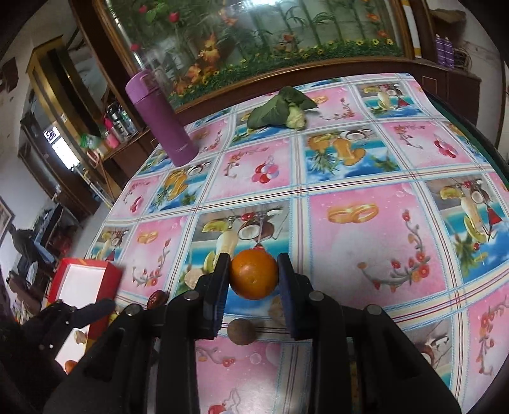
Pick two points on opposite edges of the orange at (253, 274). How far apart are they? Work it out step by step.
True size ≈ 3.1 cm
Edges: (243, 250), (264, 298)
Size in pixels = √((264 - 243)² + (298 - 250)²) = 52 px
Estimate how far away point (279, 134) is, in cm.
33.5
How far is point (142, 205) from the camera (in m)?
0.360
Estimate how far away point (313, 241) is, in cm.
17.5
